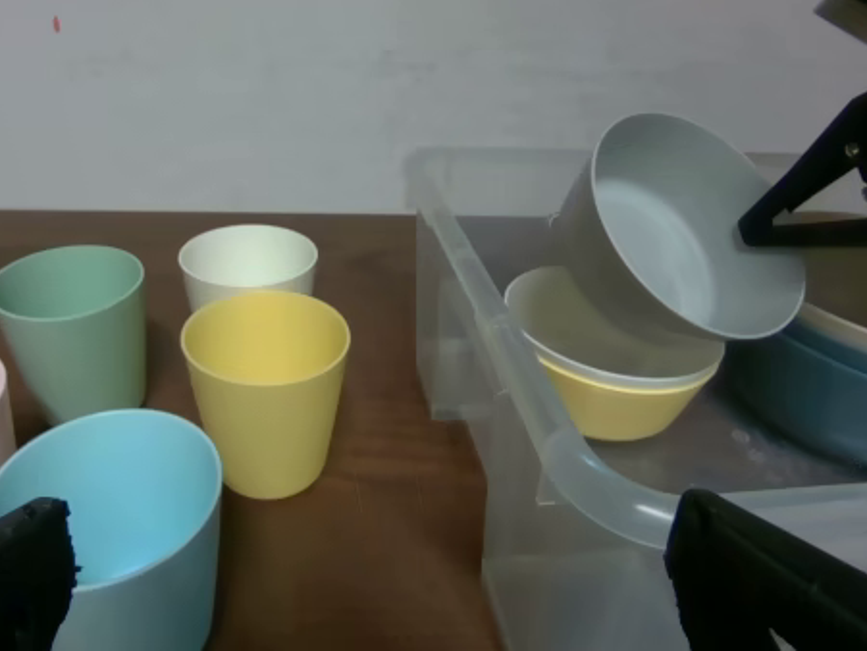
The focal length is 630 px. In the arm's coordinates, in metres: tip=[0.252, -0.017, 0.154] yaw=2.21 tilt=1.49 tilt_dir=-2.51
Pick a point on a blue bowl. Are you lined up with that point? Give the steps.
Blue bowl: at (866, 401)
Where the gripper would land, going straight down: below the image
Gap right in the image ≈ 0.244 m
Gap up in the image ≈ 0.162 m
Image right, in the arm's axes = (cos(yaw), sin(yaw)) = (cos(2.21), sin(2.21)) = (-0.597, 0.803)
Image up, in the arm's axes = (-sin(yaw), cos(yaw)) = (-0.803, -0.597)
Move = gap right · image right + gap up · image up = 0.244 · (-0.597, 0.803) + 0.162 · (-0.803, -0.597) = (-0.276, 0.099) m
Goal = tip + move = (0.252, -0.017) + (-0.276, 0.099) = (-0.024, 0.082) m
Distance to move = √((-0.276)² + 0.099²) = 0.293 m
Lined up (within 0.02 m)? 0.293 ≥ 0.02, so no
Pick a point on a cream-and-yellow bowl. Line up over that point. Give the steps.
Cream-and-yellow bowl: at (615, 386)
Where the gripper would land, going straight down: below the image
Gap right in the image ≈ 0.122 m
Gap up in the image ≈ 0.161 m
Image right, in the arm's axes = (cos(yaw), sin(yaw)) = (cos(2.21), sin(2.21)) = (-0.597, 0.803)
Image up, in the arm's axes = (-sin(yaw), cos(yaw)) = (-0.803, -0.597)
Move = gap right · image right + gap up · image up = 0.122 · (-0.597, 0.803) + 0.161 · (-0.803, -0.597) = (-0.202, 0.002) m
Goal = tip + move = (0.252, -0.017) + (-0.202, 0.002) = (0.050, -0.015) m
Distance to move = √((-0.202)² + 0.002²) = 0.202 m
Already lined up (within 0.02 m)? 0.202 ≥ 0.02, so no
